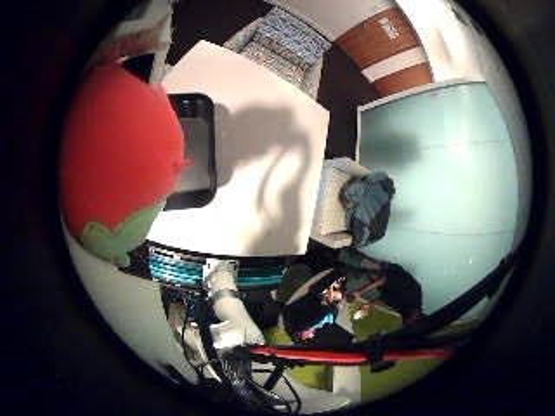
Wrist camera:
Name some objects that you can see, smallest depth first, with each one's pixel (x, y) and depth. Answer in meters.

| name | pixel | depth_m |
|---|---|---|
| black tray | [196, 186] | 0.351 |
| blue-gray cloth | [366, 200] | 1.291 |

